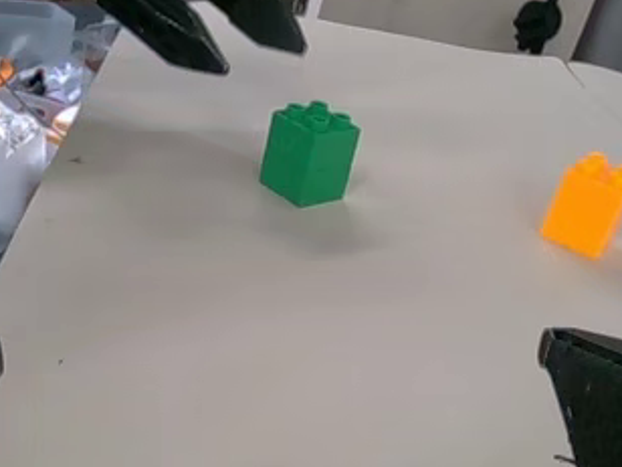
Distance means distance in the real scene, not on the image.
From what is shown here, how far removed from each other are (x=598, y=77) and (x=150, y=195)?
0.535 metres

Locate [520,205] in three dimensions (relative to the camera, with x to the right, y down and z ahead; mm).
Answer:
(114, -15, 453)

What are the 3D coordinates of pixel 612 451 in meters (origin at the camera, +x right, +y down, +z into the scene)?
(0.033, 0.024, 0.089)

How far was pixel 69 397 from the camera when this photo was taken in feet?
0.778

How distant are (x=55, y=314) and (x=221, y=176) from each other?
15.0 centimetres

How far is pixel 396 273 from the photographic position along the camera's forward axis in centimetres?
35.4

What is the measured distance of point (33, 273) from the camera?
292 mm

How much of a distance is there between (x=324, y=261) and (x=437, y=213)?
93 mm

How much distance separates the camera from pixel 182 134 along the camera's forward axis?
43.9cm

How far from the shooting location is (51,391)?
0.237 metres

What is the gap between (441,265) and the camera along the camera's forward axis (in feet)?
1.212

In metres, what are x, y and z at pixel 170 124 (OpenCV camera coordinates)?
(-0.080, -0.061, 0.450)

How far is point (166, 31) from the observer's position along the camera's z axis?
416 millimetres

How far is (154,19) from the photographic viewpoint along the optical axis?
0.413 meters

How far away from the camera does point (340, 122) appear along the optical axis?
0.388 m

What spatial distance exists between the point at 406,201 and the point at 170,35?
0.493 feet
